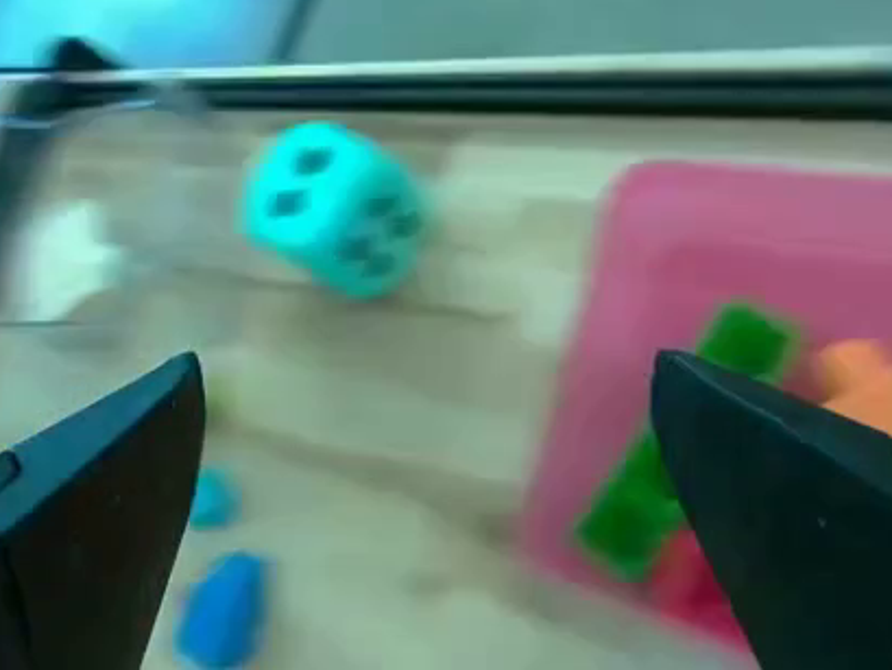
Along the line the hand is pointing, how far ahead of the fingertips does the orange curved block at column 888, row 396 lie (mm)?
That'd be 142 millimeters.
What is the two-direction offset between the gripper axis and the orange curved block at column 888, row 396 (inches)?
Shift 7.4 inches to the right and 3.3 inches down.
